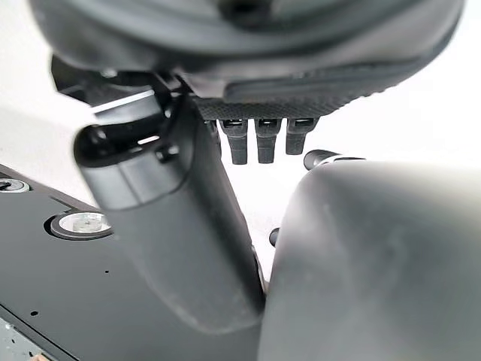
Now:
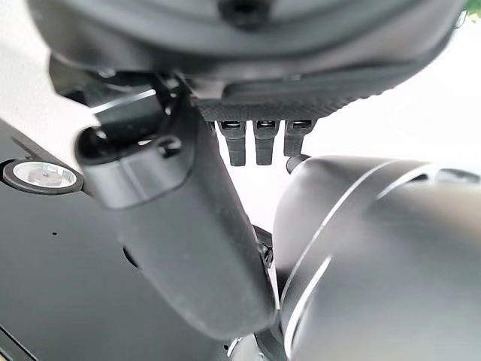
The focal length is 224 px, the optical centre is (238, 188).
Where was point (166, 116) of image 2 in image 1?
on the gripper
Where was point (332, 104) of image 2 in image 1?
on the gripper
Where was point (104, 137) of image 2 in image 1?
on the gripper
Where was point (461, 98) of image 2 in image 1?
[450, 56]
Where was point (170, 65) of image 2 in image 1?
on the gripper
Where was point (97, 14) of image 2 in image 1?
on the gripper
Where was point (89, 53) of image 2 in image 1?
on the gripper
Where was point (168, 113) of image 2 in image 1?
on the gripper
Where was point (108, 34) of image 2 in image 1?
on the gripper
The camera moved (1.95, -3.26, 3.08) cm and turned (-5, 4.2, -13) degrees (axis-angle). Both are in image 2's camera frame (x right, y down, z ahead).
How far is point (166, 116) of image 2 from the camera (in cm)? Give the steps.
Same point in image 1: it moves with the camera, so can't triangulate
Depth: about 5.9 cm
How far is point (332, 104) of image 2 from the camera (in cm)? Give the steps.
Same point in image 1: it moves with the camera, so can't triangulate
Depth: about 7.0 cm
